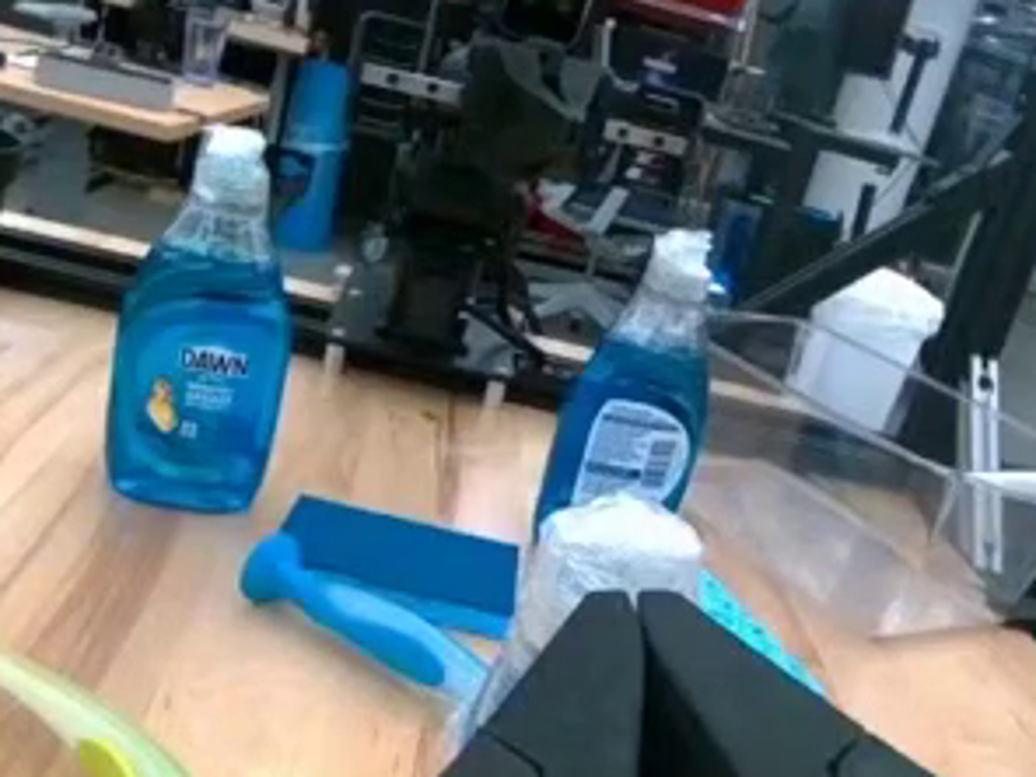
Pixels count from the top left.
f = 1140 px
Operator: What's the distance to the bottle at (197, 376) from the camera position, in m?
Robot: 0.486 metres
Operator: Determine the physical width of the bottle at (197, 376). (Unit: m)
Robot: 0.068 metres
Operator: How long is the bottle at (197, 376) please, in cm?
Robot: 16.7 centimetres
